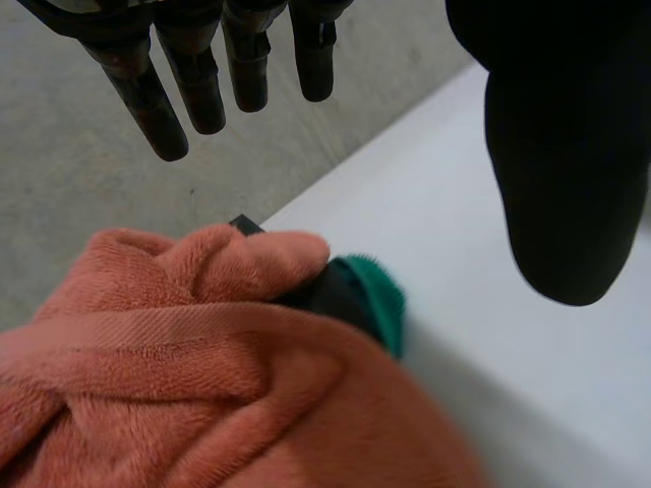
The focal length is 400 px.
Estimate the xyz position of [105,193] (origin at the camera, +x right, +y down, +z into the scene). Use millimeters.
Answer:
(-298, -73, 535)

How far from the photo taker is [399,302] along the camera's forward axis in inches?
9.45

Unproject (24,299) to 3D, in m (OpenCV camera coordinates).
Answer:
(-0.402, 0.069, 0.527)

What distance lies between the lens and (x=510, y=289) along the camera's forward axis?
211mm

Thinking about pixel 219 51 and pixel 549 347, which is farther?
pixel 219 51

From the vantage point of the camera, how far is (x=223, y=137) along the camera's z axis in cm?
57.5

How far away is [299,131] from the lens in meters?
0.614

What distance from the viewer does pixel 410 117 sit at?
0.640m

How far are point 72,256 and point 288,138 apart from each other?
0.345 meters

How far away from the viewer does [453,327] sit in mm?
212

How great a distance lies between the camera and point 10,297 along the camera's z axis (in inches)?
20.50

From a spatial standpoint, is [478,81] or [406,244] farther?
[478,81]

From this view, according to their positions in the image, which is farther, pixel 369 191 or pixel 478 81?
pixel 478 81

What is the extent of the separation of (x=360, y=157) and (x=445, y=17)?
290 millimetres

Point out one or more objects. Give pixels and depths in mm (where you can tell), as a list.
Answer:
- orange towel [194, 377]
- green cloth [371, 299]: 231 mm

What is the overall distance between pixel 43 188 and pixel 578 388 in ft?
1.959

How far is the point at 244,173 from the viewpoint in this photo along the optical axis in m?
0.597

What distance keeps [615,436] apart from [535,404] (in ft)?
0.090
